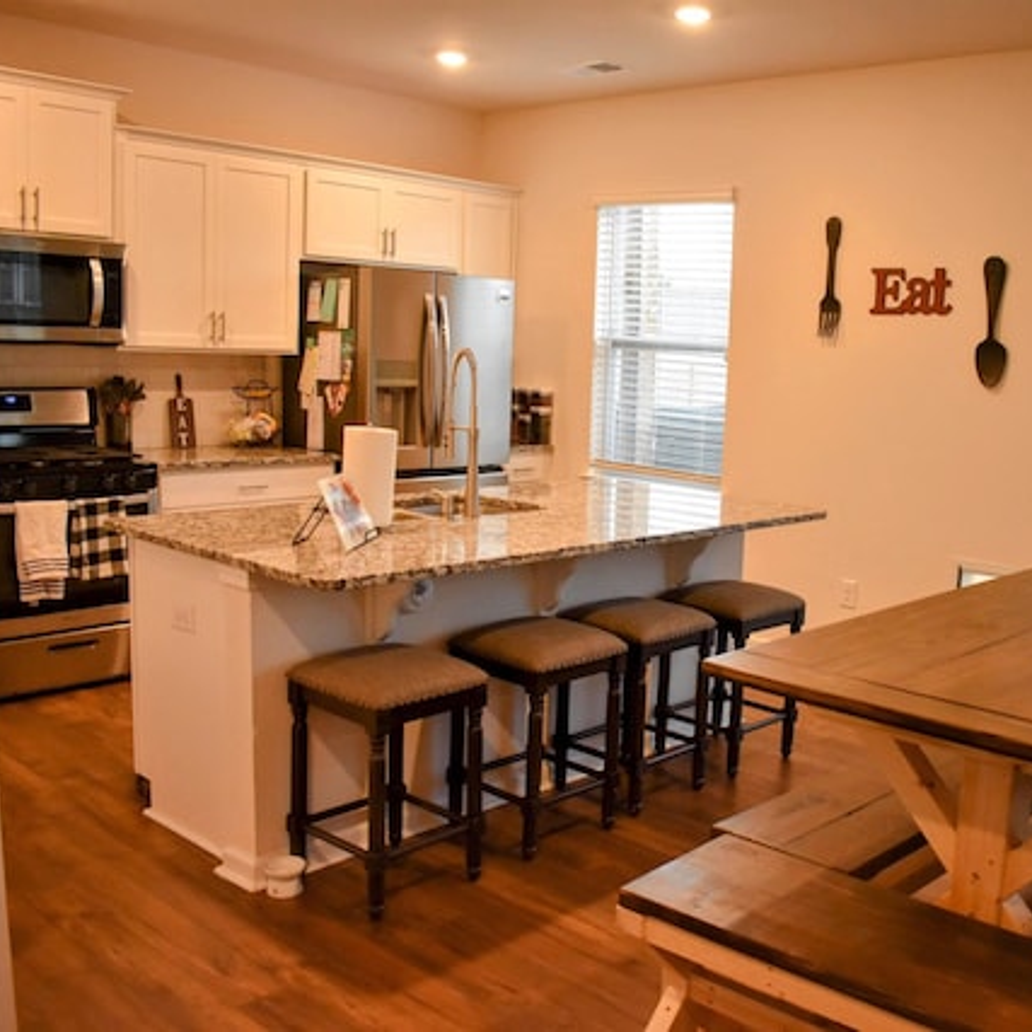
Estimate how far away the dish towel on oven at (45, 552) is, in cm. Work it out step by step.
Endpoints: (40, 500), (39, 602)
Real size ≈ 37.2 cm
Size in pixels = sqrt((40 - 39)^2 + (602 - 500)^2) = 102 px
Focal length ≈ 1200 px
Depth = focal length * real size / size in pixels = 1200 * 37.2 / 102 = 437.6 cm
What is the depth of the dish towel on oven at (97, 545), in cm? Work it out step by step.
Endpoints: (98, 498), (98, 581)
Real size ≈ 31.2 cm
Size in pixels = 581 - 498 = 83 px
Depth = focal length * real size / size in pixels = 1200 * 31.2 / 83 = 451.1 cm
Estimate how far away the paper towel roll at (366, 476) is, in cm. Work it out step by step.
Endpoints: (382, 427), (377, 526)
Real size ≈ 28.4 cm
Size in pixels = sqrt((382 - 377)^2 + (526 - 427)^2) = 99 px
Depth = focal length * real size / size in pixels = 1200 * 28.4 / 99 = 344.2 cm
